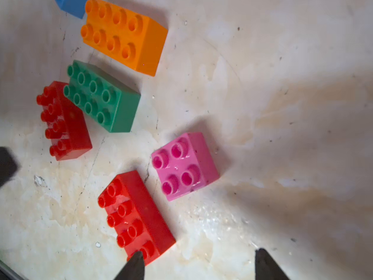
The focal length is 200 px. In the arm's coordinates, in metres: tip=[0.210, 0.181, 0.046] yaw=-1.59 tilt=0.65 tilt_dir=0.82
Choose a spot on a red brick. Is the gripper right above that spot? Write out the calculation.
Red brick: pixel (135, 217)
Going straight down, the gripper lands at: (228, 231)
Gap right in the image ≈ -0.067 m
Gap up in the image ≈ 0.002 m
Image right, in the arm's axes = (cos(yaw), sin(yaw)) = (cos(-1.59), sin(-1.59)) = (-0.019, -1.000)
Image up, in the arm's axes = (-sin(yaw), cos(yaw)) = (1.000, -0.019)
Move = gap right × image right + gap up × image up = -0.067 × (-0.019, -1.000) + 0.002 × (1.000, -0.019) = (0.003, 0.067) m
Goal = tip + move = (0.210, 0.181) + (0.003, 0.067) = (0.213, 0.248) m
Distance to move = √(0.003² + 0.067²) = 0.067 m
Lined up (within 0.02 m)? 0.067 ≥ 0.02, so no
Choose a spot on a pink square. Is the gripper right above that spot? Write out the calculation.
Pink square: pixel (184, 165)
Going straight down, the gripper lands at: (228, 231)
Gap right in the image ≈ -0.021 m
Gap up in the image ≈ 0.043 m
Image right, in the arm's axes = (cos(yaw), sin(yaw)) = (cos(-1.59), sin(-1.59)) = (-0.019, -1.000)
Image up, in the arm's axes = (-sin(yaw), cos(yaw)) = (1.000, -0.019)
Move = gap right × image right + gap up × image up = -0.021 × (-0.019, -1.000) + 0.043 × (1.000, -0.019) = (0.043, 0.020) m
Goal = tip + move = (0.210, 0.181) + (0.043, 0.020) = (0.253, 0.201) m
Distance to move = √(0.043² + 0.020²) = 0.047 m
Lined up (within 0.02 m)? 0.047 ≥ 0.02, so no
